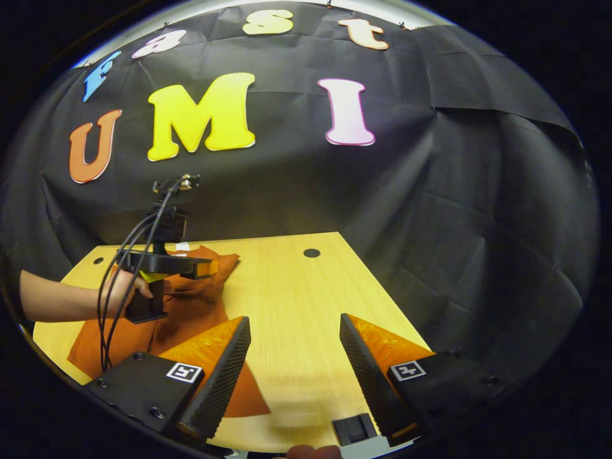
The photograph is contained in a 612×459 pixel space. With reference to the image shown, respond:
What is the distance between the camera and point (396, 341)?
98 mm

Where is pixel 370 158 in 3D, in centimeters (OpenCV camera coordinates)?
(23.1, -28.5, 66.2)

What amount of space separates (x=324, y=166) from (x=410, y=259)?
1.916 feet

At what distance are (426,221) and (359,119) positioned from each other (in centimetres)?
52.1

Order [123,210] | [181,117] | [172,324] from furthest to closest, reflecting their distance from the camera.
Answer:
[123,210] → [181,117] → [172,324]

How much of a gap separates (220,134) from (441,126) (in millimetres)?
829

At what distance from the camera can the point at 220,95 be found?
454 millimetres

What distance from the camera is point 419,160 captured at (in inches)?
27.09

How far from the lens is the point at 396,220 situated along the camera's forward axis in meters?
0.808

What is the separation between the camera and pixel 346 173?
674 millimetres

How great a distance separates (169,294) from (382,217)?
0.801 m

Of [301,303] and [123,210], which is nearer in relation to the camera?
[301,303]

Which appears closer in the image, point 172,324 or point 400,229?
point 172,324

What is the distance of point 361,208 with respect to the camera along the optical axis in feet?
2.539

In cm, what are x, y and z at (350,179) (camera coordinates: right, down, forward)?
(16.0, -20.0, 69.3)

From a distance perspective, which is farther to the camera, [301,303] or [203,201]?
[203,201]

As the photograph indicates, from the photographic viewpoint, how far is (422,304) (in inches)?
28.97

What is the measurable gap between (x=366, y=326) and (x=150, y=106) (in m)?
0.819

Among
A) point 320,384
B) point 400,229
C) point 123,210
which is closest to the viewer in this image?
point 320,384

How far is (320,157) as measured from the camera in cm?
62.2

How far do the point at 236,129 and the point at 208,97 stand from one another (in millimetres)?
167

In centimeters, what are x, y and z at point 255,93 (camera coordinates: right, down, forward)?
(-14.5, -47.3, 48.1)

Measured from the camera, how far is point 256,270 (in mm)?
563
